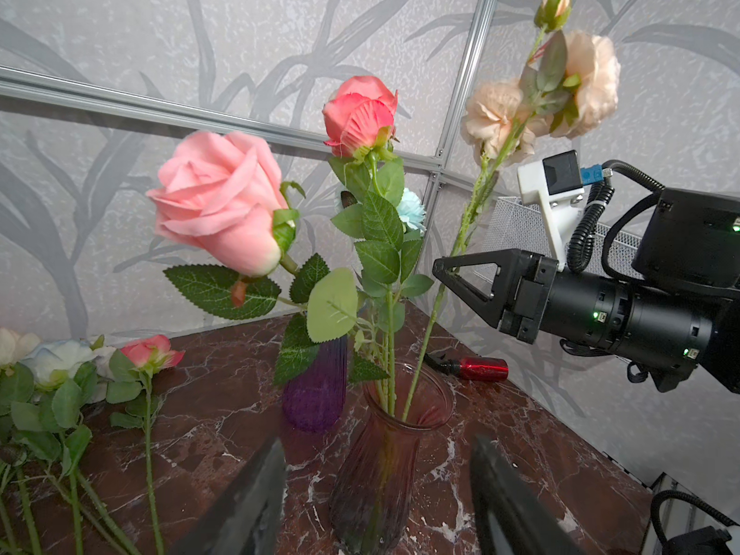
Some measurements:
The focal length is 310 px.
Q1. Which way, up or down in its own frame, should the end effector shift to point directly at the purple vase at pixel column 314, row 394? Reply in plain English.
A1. Go down.

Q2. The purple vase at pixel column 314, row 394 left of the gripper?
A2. Yes.

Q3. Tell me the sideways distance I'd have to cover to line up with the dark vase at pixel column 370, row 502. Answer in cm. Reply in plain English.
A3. From here, 0.4 centimetres to the left.

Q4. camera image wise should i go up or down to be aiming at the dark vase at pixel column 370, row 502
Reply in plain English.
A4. Shift down.

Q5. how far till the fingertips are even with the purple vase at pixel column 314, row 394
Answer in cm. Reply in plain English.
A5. The purple vase at pixel column 314, row 394 is 29.0 centimetres ahead.

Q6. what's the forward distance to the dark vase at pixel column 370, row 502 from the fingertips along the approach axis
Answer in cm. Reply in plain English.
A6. Roughly 14.4 centimetres ahead of the tips.

